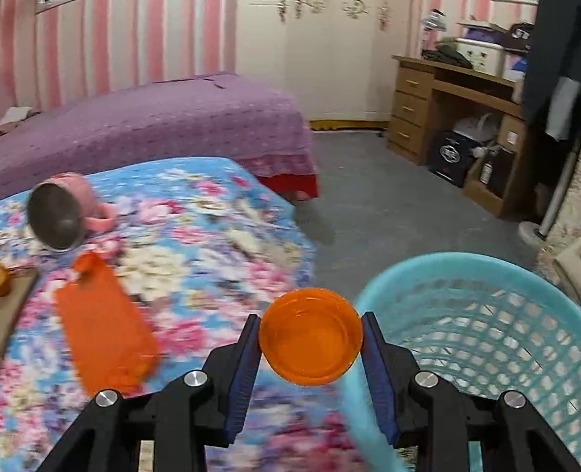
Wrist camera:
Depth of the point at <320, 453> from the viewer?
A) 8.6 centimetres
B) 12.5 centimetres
B)
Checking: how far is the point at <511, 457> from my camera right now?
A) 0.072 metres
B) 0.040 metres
B)
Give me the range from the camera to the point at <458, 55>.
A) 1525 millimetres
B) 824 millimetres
A)
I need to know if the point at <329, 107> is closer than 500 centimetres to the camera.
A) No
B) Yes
B)
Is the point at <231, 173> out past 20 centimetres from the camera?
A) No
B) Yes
B)
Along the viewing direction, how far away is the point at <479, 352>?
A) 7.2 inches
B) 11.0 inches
B)
